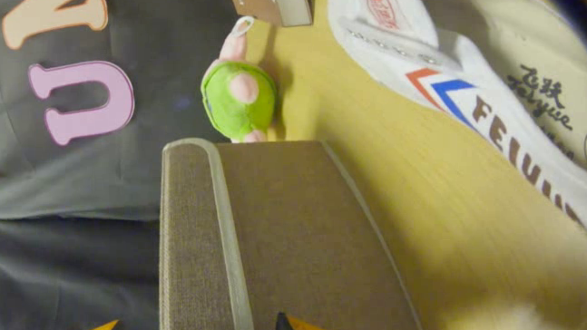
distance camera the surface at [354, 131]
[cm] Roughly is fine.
30 cm
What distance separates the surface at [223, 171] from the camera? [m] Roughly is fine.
0.24 m
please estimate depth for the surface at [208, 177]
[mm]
229 mm
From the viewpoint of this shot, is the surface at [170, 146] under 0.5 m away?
yes
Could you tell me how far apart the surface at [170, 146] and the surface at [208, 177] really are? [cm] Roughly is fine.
6 cm
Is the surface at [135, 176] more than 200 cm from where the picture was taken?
no
